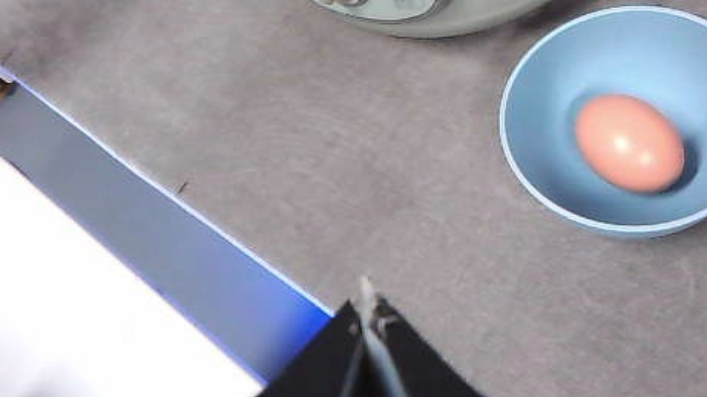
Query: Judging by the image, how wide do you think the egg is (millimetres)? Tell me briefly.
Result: Close to 57 mm.
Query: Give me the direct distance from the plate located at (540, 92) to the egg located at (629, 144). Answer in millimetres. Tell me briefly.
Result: About 53 mm apart.
